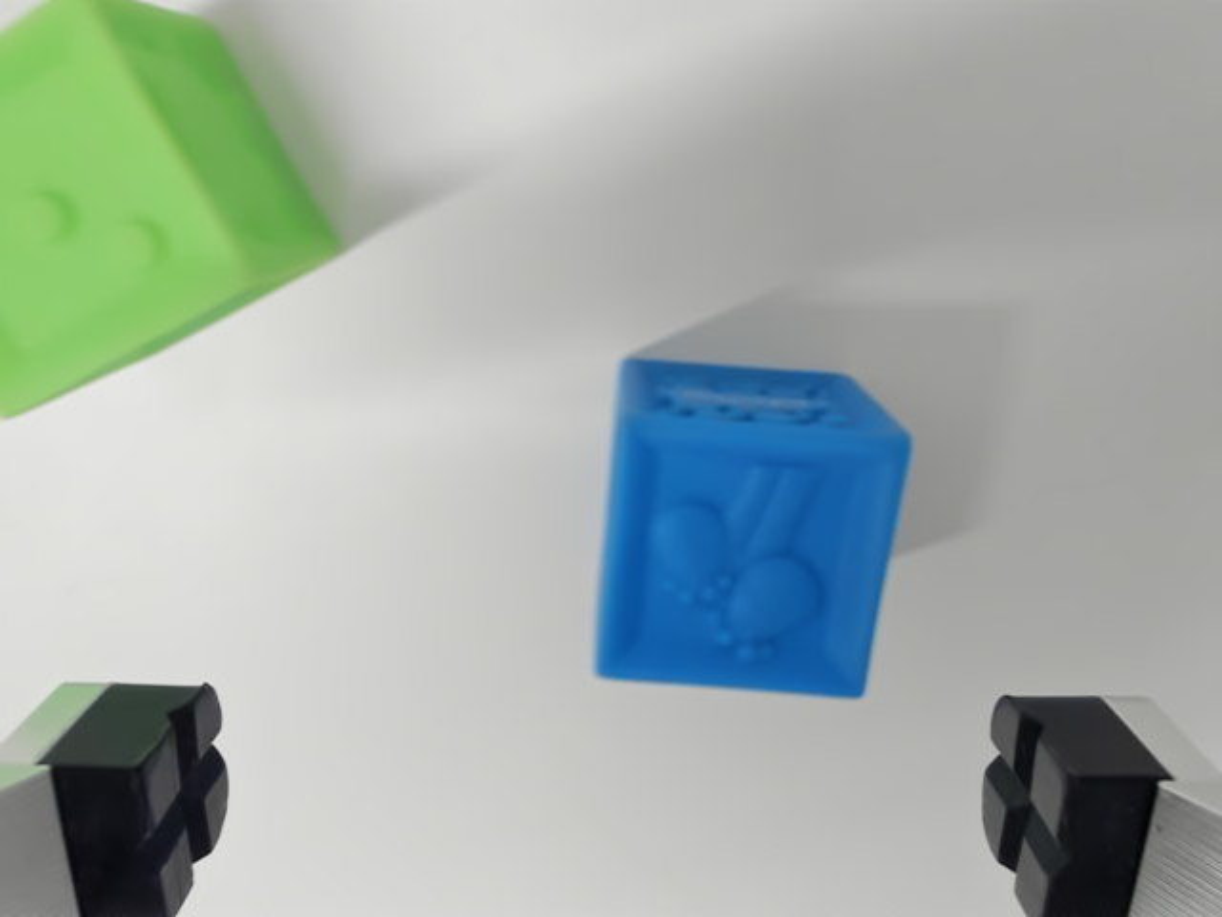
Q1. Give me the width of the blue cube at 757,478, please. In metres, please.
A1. 0.054 m.

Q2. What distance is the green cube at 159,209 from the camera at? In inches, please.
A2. 6.5 in.

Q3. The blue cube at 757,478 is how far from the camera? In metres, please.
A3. 0.183 m.

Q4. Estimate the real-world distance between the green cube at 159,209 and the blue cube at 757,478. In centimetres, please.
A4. 11.5 cm.

